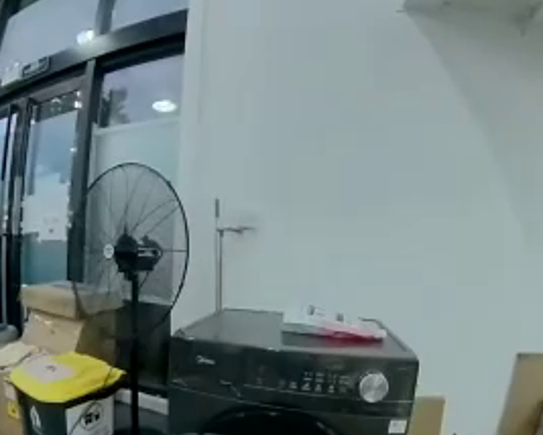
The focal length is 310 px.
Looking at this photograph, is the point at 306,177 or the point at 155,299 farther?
the point at 155,299

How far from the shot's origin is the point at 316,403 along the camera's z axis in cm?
61.5

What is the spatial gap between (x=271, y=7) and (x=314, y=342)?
1.777m

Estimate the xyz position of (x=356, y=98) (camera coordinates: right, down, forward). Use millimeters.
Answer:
(422, -581, 1525)

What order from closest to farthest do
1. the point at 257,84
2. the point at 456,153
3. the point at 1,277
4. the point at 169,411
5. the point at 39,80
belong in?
the point at 169,411 < the point at 456,153 < the point at 257,84 < the point at 1,277 < the point at 39,80

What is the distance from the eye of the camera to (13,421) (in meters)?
0.892

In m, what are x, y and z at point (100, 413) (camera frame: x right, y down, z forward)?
(-0.673, 0.786, 0.943)

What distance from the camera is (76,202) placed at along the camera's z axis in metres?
2.001

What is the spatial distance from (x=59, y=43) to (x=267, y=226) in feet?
8.784

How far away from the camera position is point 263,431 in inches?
24.28

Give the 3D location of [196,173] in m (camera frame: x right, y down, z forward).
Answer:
(-0.382, -0.235, 1.579)

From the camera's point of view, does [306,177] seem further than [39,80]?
No

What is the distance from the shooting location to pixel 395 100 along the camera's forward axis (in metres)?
1.499

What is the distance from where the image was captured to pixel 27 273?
6.693ft

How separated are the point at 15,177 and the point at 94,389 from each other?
2.250 metres

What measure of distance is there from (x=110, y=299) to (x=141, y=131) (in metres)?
1.206

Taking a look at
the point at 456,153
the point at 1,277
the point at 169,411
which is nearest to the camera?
the point at 169,411

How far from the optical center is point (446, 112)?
1.460 metres

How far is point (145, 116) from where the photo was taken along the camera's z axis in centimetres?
208.7

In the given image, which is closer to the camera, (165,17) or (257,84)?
(257,84)

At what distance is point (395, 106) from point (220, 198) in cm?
95.9

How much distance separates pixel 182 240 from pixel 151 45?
1.562 meters

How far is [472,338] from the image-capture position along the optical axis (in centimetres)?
128.9
